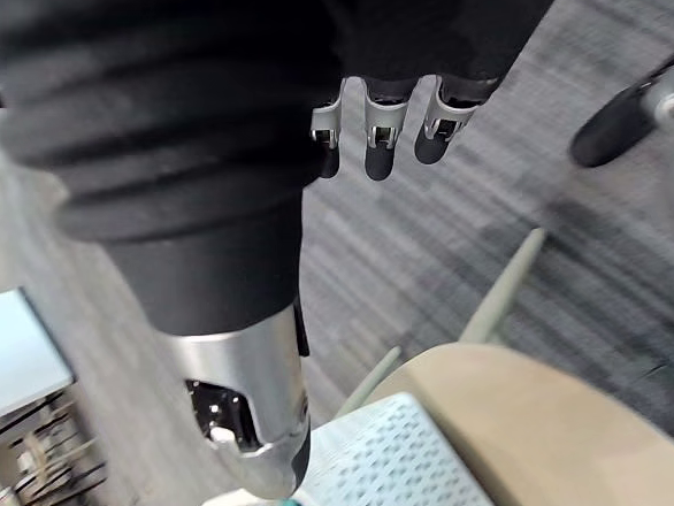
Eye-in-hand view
The real-world distance between the spot at column 507, row 393 and the spot at column 523, row 477 is approximately 0.074 m.
The depth at the spot at column 523, row 477 is 0.286 m.
The image puts the spot at column 487, row 8 at a depth of 0.069 m.
The camera is separated from the spot at column 650, row 239 by 0.561 m.
Comparing how far the spot at column 498, row 432 and the spot at column 643, row 143 are from the camera, the farther is the spot at column 643, row 143.
Going straight from the spot at column 350, row 346 to the spot at column 650, row 239 covers 0.652 m.
